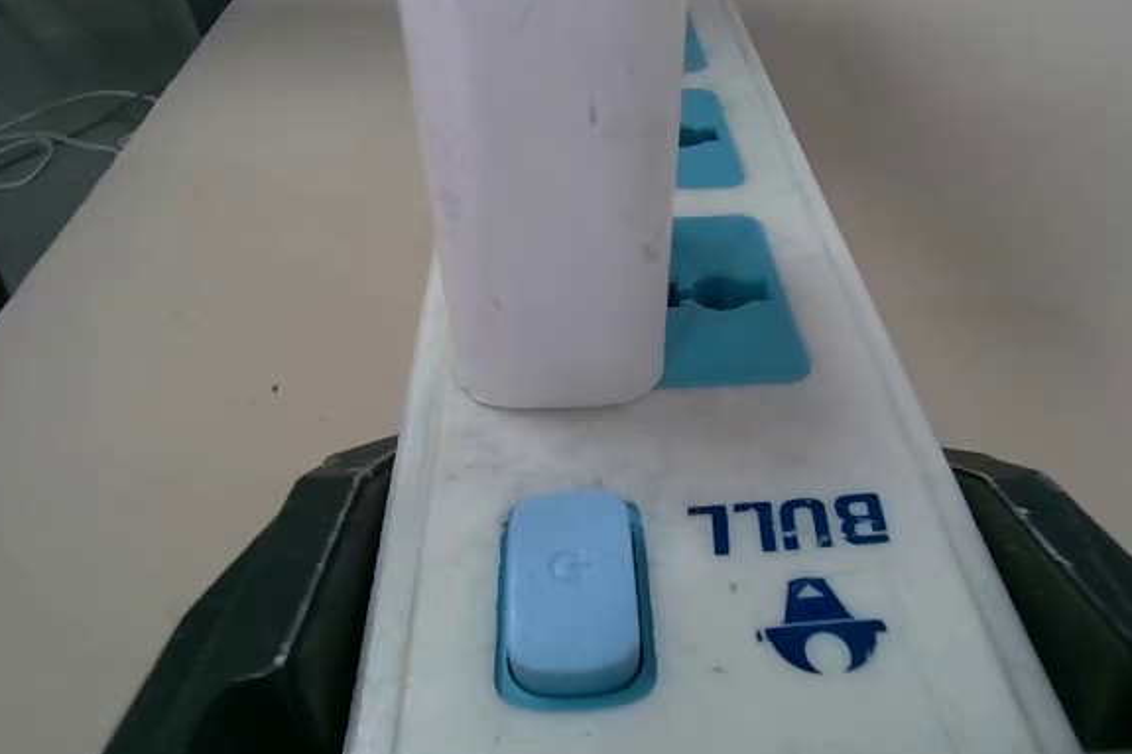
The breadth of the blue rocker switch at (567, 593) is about 11 mm.
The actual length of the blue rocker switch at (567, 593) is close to 18 mm.
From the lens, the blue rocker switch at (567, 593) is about 65 mm away.
